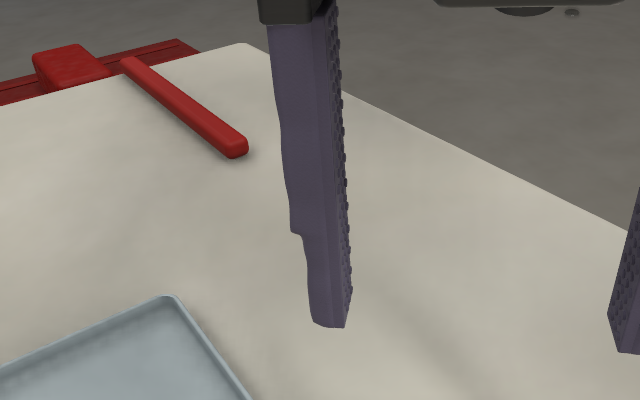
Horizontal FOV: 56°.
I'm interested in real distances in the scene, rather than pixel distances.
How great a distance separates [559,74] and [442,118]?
2.337ft

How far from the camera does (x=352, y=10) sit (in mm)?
3862

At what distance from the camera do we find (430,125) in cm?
242.8

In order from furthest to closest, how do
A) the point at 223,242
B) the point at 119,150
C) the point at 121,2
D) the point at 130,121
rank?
the point at 121,2, the point at 130,121, the point at 119,150, the point at 223,242

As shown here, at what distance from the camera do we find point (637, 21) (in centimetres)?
332.5

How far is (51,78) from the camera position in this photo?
2.685 m

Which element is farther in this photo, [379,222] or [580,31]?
[580,31]

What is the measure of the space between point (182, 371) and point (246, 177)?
201 millimetres

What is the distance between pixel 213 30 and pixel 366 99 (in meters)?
1.451

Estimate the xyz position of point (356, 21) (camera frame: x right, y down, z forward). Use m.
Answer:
(0.220, -1.078, 3.660)

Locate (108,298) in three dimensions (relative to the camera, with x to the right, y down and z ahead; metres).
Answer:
(-0.130, 0.061, 0.373)

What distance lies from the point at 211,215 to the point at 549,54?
2.919m

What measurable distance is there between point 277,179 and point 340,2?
149.28 inches

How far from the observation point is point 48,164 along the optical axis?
0.527m

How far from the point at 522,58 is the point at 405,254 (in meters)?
2.844

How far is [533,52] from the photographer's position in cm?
303.2

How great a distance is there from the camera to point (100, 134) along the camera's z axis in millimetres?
571

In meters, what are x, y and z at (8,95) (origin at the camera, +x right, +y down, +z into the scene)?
(-1.514, -0.508, 2.946)

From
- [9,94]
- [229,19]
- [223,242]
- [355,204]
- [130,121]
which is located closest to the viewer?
[223,242]

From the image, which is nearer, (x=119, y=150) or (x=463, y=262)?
(x=463, y=262)

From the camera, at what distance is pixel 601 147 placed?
7.187ft

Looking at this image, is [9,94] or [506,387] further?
[9,94]

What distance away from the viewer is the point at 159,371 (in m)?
0.317
